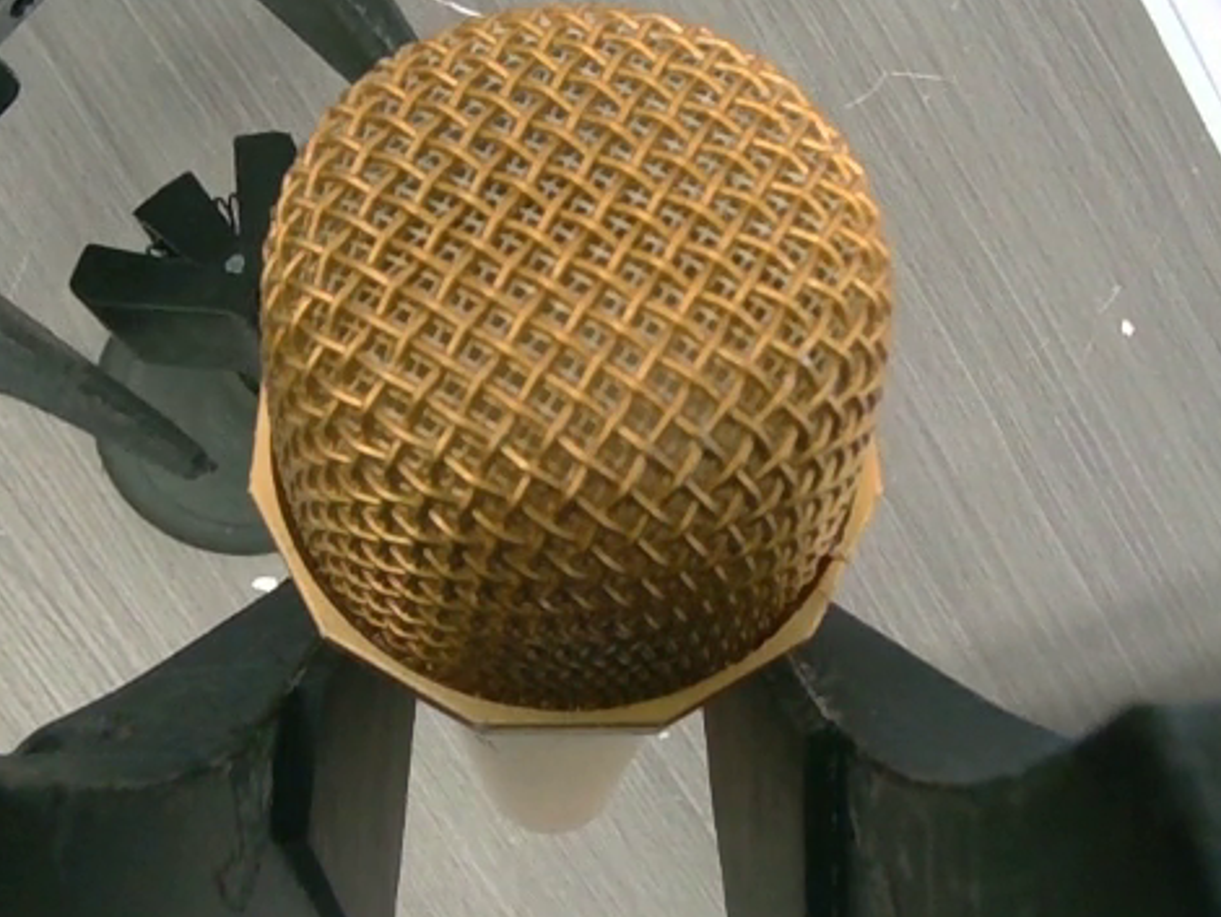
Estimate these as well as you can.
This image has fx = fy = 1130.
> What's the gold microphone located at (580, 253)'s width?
I'd say 5.6 cm.
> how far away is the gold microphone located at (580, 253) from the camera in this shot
Somewhere near 7.7 cm.
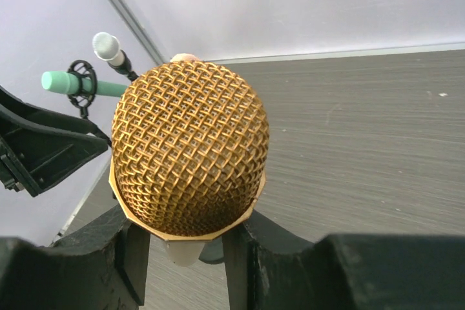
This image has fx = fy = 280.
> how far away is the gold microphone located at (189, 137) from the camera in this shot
Somewhere near 7.5 cm.
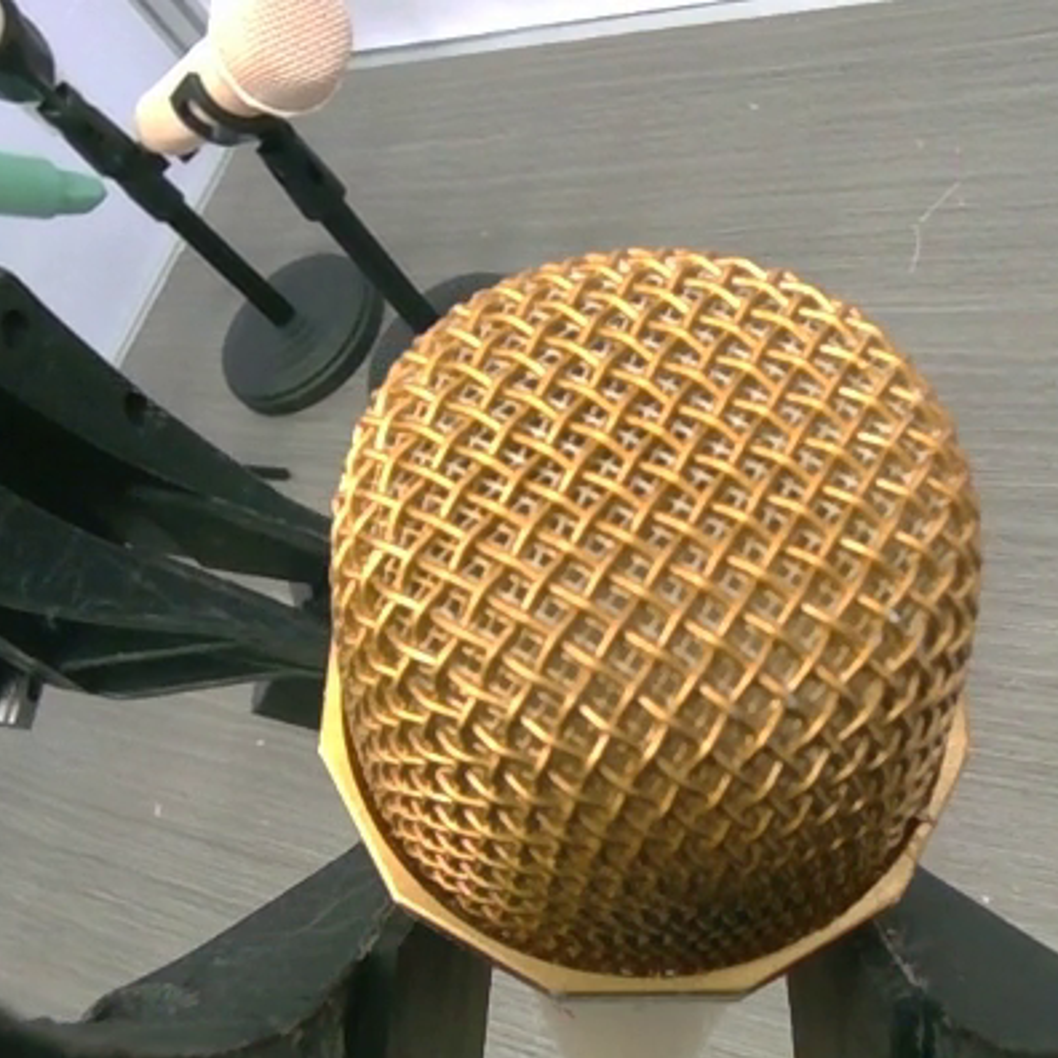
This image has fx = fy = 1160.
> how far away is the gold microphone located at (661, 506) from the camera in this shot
Somewhere near 7.6 cm.
